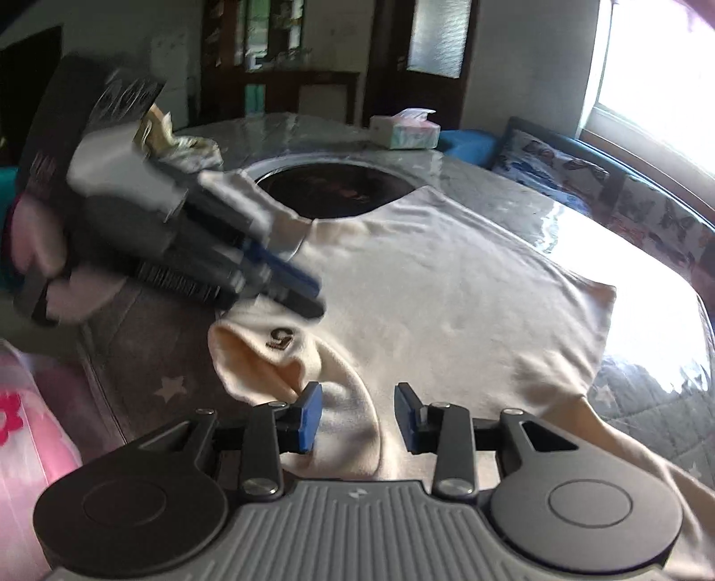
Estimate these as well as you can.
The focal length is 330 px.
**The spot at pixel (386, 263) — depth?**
Approx. 0.293 m

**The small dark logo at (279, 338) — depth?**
Approx. 0.191 m

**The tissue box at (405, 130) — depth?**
Approx. 0.591 m

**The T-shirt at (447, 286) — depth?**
Approx. 0.279 m

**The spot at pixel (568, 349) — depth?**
Approx. 0.232 m

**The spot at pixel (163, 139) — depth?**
Approx. 0.500 m

